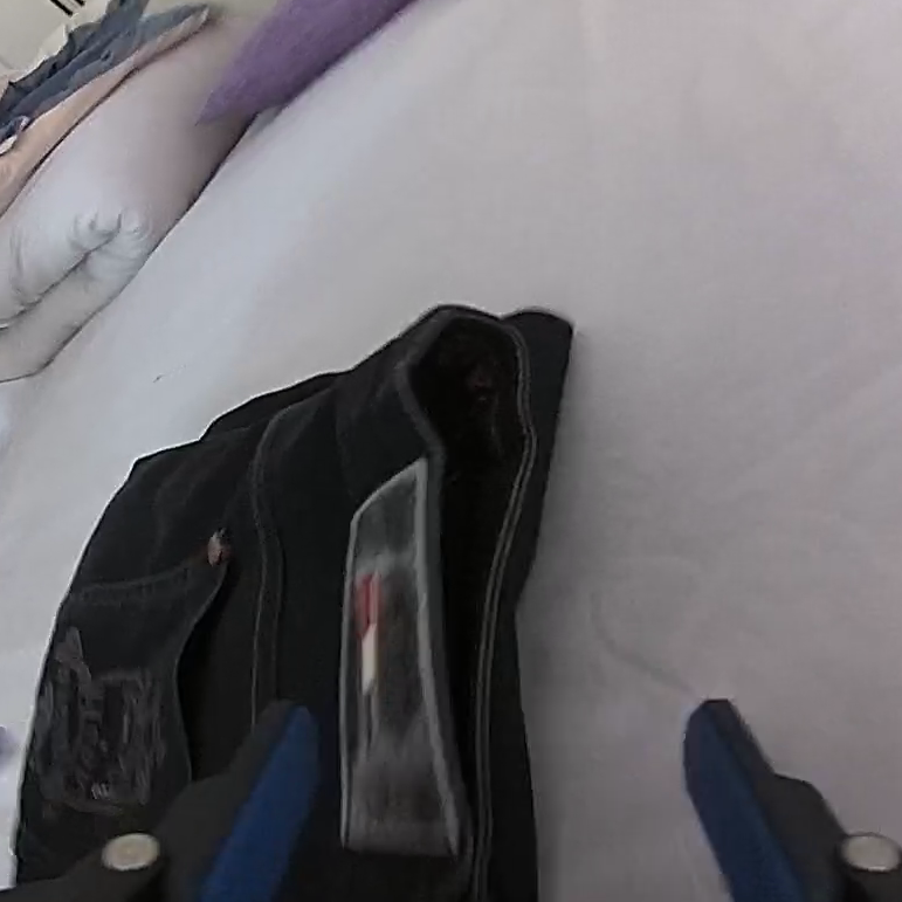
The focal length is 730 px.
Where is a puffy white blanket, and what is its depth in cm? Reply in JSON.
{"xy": [39, 241], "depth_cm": 87.6}
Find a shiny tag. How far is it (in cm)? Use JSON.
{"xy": [396, 662], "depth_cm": 16.1}
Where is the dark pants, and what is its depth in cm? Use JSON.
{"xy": [319, 651], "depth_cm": 20.0}
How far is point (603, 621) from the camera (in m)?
0.18
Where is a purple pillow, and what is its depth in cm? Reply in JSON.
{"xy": [308, 31], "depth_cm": 80.7}
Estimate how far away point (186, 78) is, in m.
0.98
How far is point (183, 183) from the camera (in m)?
0.93
